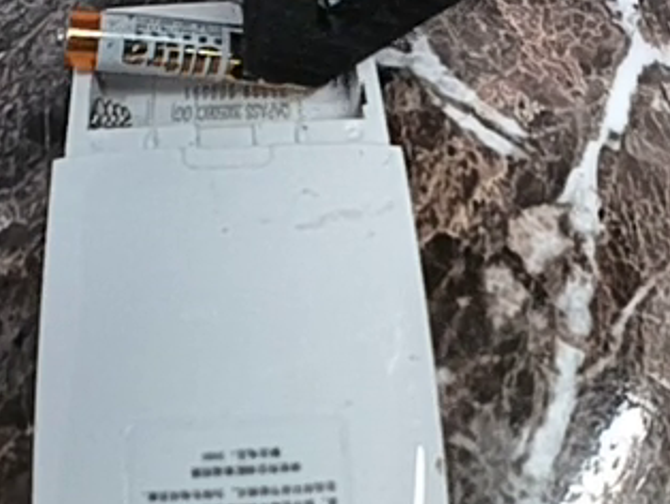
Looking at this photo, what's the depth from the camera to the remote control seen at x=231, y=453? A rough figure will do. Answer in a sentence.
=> In this image, the depth of the remote control seen at x=231, y=453 is roughly 9 centimetres.
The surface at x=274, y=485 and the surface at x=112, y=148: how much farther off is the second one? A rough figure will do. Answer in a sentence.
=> From the camera, the surface at x=112, y=148 is more distant than the surface at x=274, y=485 by 2 centimetres.
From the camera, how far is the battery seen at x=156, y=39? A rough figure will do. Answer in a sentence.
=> The battery seen at x=156, y=39 appears at a camera distance of 12 centimetres.
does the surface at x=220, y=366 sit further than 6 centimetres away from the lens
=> Yep.
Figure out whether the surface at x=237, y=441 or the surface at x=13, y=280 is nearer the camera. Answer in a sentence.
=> Of the surface at x=13, y=280 and the surface at x=237, y=441, the camera is closer to the surface at x=237, y=441.
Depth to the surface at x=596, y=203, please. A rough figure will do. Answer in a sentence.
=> In this image, the depth of the surface at x=596, y=203 is roughly 13 centimetres.
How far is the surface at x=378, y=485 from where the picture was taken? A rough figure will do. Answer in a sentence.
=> The distance from the camera to the surface at x=378, y=485 is 9 centimetres.
